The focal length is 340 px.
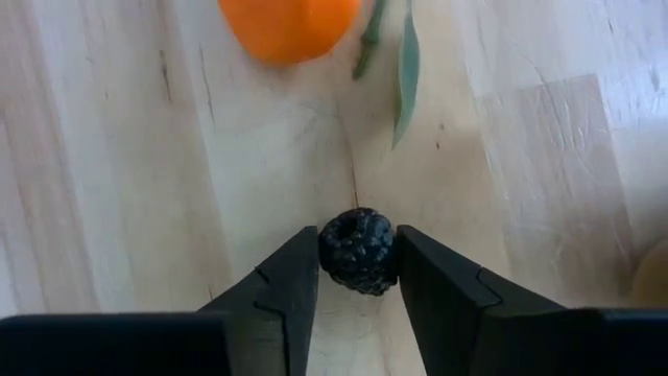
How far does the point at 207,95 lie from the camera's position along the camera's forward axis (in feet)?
0.360

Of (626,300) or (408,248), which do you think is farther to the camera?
(626,300)

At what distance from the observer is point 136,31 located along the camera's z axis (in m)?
0.109

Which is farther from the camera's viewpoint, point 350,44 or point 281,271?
point 350,44

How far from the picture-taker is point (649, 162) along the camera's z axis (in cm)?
11.3

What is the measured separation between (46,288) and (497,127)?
15.5 centimetres

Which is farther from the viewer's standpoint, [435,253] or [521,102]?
[521,102]

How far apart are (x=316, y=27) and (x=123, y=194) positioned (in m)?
0.080

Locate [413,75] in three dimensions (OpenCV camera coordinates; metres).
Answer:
(0.027, -0.036, 0.111)

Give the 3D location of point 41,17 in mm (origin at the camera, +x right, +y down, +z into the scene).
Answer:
(-94, -54, 109)

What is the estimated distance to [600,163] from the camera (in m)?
0.113

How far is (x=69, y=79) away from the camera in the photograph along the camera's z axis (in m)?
0.109

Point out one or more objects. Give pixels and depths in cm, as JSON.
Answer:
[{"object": "small dark berry", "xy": [356, 251], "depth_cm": 9.0}, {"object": "orange fruit", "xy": [287, 25], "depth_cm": 8.1}]

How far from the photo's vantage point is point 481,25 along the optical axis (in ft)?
0.368

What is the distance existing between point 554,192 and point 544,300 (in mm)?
65

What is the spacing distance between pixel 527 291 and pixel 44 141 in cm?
14.1

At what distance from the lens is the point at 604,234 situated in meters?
0.113

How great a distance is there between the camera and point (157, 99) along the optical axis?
109mm
